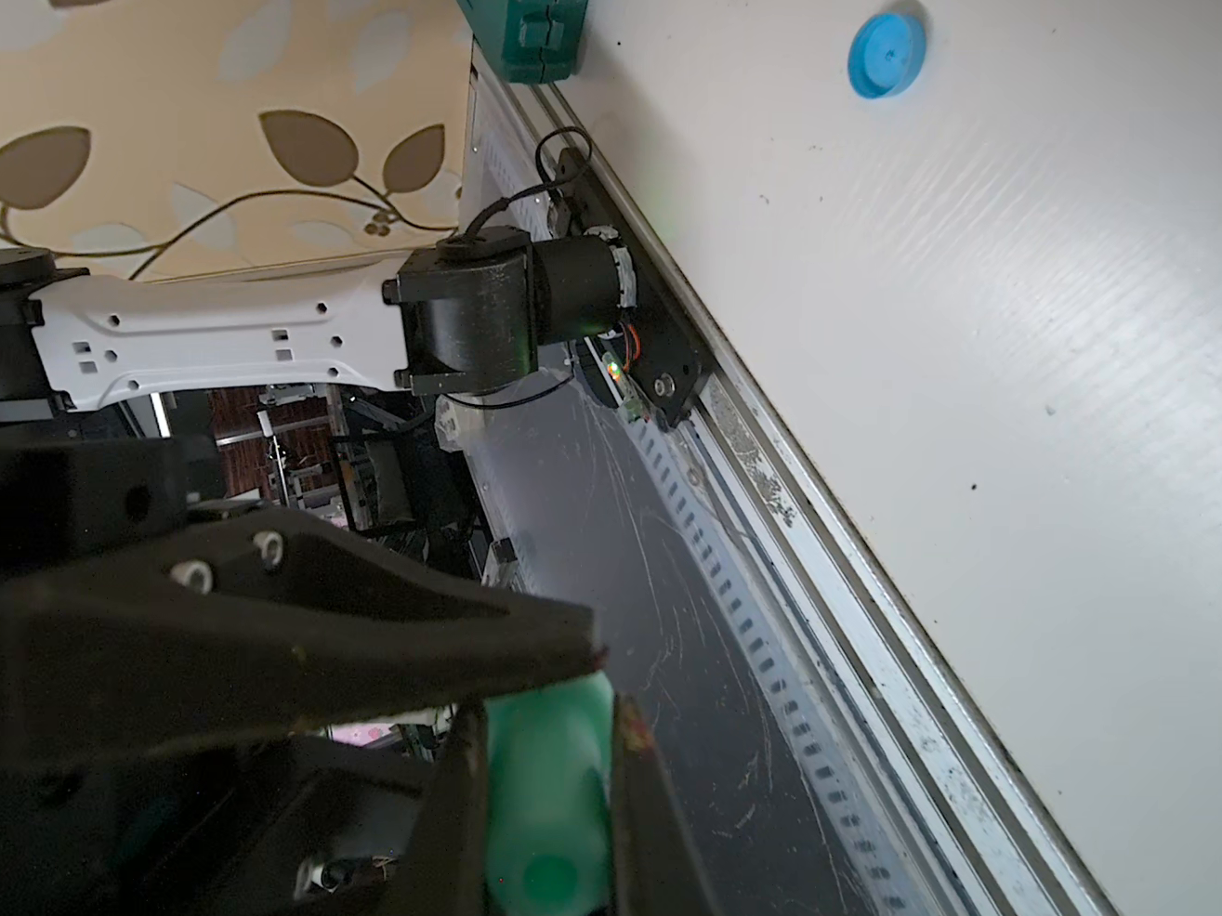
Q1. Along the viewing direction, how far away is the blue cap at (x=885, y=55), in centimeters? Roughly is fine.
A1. About 21 cm

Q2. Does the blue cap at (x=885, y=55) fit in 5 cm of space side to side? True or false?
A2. True

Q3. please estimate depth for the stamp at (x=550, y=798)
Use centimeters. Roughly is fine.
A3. About 8 cm

